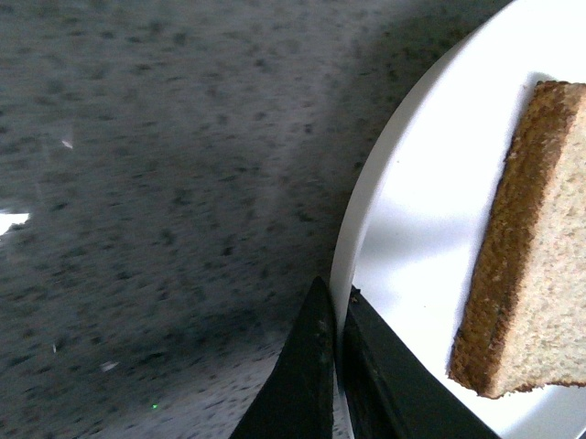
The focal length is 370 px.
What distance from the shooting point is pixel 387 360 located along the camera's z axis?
0.07 metres

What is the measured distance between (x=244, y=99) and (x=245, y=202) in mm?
25

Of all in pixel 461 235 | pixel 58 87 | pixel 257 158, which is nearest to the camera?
pixel 58 87

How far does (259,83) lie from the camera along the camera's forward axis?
0.09 meters

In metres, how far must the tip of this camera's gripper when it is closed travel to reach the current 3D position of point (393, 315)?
0.02

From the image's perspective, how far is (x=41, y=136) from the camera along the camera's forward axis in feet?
0.23

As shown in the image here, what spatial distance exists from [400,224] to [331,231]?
1.9 centimetres

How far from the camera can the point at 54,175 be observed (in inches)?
2.85

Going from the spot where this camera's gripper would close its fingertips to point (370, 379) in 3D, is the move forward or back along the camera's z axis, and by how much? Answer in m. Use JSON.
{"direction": "back", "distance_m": 0.036}

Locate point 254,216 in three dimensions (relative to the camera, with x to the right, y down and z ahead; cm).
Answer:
(-1.0, -0.2, 9.5)

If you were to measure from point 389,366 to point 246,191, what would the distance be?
0.05 m

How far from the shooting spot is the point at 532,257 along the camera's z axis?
0.11 meters

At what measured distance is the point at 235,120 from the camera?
8.7 centimetres

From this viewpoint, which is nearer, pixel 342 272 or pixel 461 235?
pixel 342 272

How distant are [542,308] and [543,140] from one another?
0.179ft

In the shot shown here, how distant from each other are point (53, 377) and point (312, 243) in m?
0.07

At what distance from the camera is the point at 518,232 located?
110 millimetres

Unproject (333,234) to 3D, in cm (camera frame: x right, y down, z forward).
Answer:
(1.2, 0.3, 10.6)

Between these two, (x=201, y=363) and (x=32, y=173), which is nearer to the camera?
(x=32, y=173)

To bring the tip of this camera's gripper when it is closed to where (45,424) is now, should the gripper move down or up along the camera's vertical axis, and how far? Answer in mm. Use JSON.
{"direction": "down", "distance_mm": 27}

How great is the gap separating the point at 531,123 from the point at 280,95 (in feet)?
0.25

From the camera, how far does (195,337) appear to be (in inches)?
3.70

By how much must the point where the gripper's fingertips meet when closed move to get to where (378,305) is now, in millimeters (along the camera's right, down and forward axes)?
(15, 6, 6)

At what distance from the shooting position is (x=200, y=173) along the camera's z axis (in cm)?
8.6

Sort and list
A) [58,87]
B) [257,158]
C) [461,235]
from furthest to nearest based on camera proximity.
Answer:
[461,235], [257,158], [58,87]

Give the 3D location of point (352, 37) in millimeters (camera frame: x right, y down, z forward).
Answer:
(16, -50, 96)

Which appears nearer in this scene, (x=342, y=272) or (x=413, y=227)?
(x=342, y=272)
